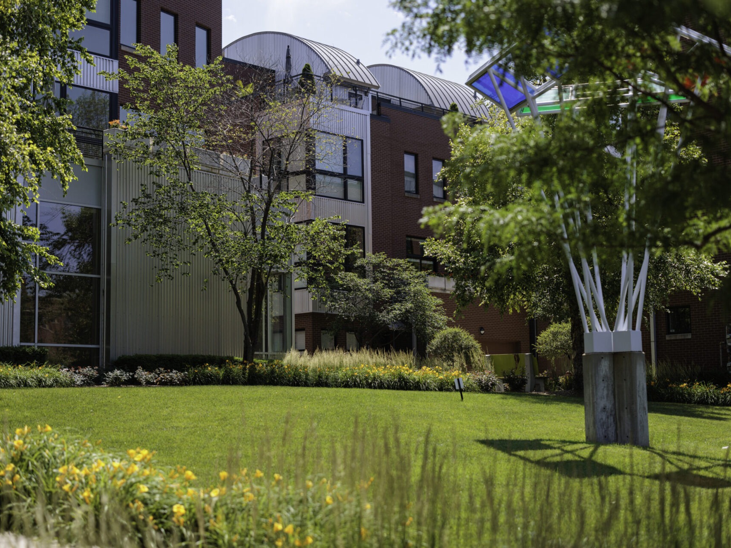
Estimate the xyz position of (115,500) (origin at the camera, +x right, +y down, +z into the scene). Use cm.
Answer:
(-131, 119, 406)

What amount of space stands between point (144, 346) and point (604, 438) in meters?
14.5

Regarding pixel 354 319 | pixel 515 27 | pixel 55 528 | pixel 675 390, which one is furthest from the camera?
pixel 354 319

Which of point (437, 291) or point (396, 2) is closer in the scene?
point (396, 2)

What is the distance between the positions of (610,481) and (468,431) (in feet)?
11.6

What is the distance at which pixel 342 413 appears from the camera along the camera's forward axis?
497 inches

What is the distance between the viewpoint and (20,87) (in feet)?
48.9

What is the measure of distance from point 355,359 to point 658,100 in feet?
56.2

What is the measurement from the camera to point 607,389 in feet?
37.0

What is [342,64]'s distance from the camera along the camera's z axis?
1318 inches

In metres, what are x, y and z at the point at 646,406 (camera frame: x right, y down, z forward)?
(4.06, 1.92, 11.15)

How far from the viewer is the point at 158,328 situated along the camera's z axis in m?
22.3

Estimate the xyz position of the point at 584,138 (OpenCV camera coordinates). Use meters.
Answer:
(1.25, -0.77, 4.42)

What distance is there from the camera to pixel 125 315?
70.8ft

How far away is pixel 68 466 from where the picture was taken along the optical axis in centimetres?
613

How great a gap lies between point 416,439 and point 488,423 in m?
3.16

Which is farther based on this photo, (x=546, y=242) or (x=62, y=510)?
(x=62, y=510)

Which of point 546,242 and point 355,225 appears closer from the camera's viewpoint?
point 546,242

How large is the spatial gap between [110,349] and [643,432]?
48.8ft

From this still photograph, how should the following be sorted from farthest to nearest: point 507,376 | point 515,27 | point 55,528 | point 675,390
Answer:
point 507,376 → point 675,390 → point 55,528 → point 515,27

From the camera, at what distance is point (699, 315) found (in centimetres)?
2493

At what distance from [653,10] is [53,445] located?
19.3 ft

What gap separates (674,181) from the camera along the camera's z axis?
3.91 metres
